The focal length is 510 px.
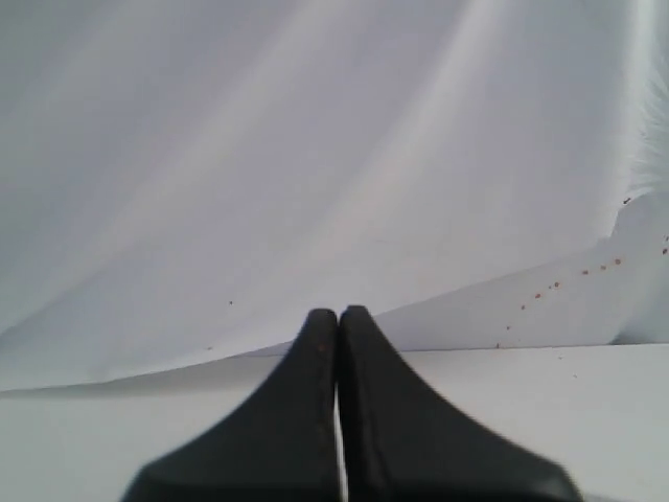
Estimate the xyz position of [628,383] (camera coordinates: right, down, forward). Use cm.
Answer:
(35.6, 18.7, 62.6)

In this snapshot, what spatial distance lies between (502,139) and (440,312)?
0.830ft

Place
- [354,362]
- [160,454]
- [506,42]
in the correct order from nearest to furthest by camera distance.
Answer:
[354,362] < [160,454] < [506,42]

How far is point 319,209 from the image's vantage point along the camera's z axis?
23.97 inches

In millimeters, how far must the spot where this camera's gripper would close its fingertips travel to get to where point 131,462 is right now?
478

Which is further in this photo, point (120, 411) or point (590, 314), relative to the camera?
point (590, 314)

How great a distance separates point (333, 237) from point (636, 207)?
0.398 meters

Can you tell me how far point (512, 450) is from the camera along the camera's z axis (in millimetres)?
62

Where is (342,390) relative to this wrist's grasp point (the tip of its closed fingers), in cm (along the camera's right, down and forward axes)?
(0.0, 0.0, -1.8)

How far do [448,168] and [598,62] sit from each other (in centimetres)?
20.2

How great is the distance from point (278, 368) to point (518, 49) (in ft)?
1.908

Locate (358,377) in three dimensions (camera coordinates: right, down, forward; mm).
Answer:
(4, 25, 85)

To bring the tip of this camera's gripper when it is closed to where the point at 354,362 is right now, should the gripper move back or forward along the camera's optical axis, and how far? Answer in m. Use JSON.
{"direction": "back", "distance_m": 0.029}

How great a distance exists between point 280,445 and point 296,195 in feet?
1.800

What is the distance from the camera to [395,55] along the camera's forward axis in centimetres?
57.6

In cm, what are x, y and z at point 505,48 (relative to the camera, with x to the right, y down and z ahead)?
(19.2, -20.0, 57.8)

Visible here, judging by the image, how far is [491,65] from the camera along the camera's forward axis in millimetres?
581

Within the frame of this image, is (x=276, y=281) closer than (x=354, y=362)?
No

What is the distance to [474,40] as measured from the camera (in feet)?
1.882

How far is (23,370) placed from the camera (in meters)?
0.656

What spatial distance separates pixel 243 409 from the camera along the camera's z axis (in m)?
0.074

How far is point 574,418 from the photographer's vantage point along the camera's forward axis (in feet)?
1.821

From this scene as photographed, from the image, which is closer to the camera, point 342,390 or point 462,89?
point 342,390

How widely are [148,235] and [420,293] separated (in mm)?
337

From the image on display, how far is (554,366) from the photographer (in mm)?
676

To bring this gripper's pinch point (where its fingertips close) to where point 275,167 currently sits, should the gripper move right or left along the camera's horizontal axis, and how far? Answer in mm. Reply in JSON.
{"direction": "left", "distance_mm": 69}

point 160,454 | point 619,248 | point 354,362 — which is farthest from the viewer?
point 619,248
